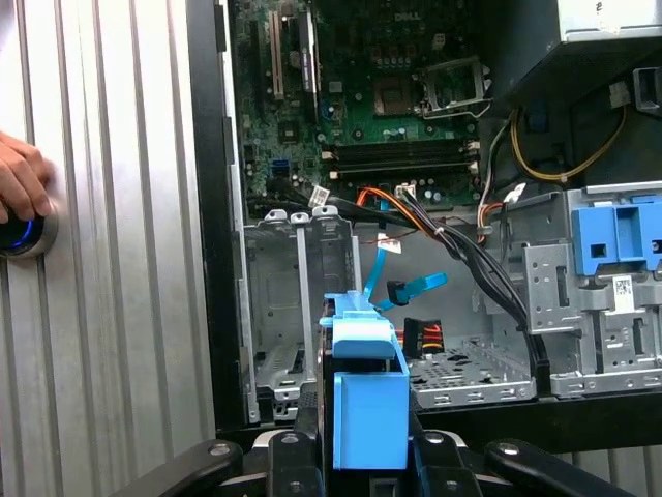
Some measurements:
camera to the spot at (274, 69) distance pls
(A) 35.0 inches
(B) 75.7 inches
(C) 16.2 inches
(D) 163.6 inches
C
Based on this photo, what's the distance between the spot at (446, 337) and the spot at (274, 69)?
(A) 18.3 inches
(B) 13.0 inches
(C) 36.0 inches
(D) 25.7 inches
B
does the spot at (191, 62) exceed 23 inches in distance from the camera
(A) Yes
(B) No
B
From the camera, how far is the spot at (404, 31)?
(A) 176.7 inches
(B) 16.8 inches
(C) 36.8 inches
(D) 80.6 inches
B
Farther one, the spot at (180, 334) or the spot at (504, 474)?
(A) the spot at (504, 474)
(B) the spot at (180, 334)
B
